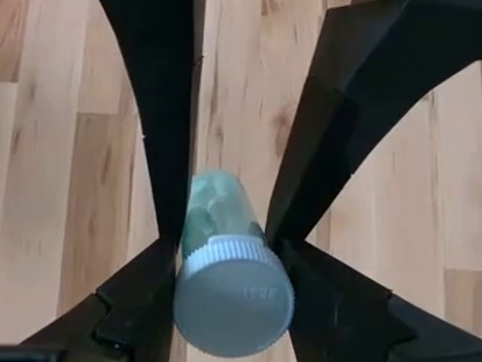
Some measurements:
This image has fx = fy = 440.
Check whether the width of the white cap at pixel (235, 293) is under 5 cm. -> Yes
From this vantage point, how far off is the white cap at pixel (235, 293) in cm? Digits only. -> 8.9
